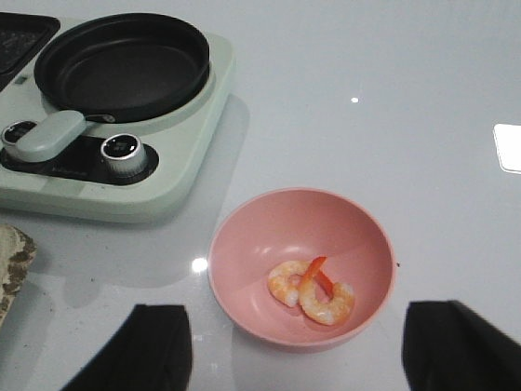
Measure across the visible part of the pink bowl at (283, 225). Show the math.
Physical size ≈ 13.0 cm
Opposite edges: (220, 227), (380, 307)
Size in the image = √((380 − 220)² + (307 − 227)²) = 179 px
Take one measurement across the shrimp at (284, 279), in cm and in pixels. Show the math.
Physical size ≈ 2.3 cm
Opposite edges: (269, 275), (297, 283)
Size in the image = √((297 − 269)² + (283 − 275)²) = 29 px
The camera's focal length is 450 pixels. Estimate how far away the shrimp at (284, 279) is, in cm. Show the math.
Distance = focal length × physical size / size in the image = 450 × 2.3 / 29 = 35.7 cm
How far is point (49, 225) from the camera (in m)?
0.41
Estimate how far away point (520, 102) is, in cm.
53.1
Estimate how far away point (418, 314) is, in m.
0.10
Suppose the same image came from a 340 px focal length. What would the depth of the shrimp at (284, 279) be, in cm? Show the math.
Distance = focal length × physical size / size in the image = 340 × 2.3 / 29 = 27.0 cm
